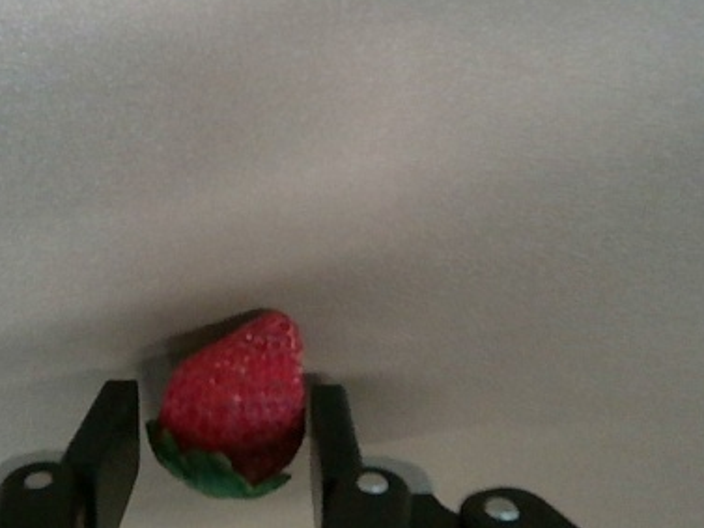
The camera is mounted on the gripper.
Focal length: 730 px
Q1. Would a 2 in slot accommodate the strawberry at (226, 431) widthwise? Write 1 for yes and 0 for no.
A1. 1

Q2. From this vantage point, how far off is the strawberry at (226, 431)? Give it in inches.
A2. 5.5 in

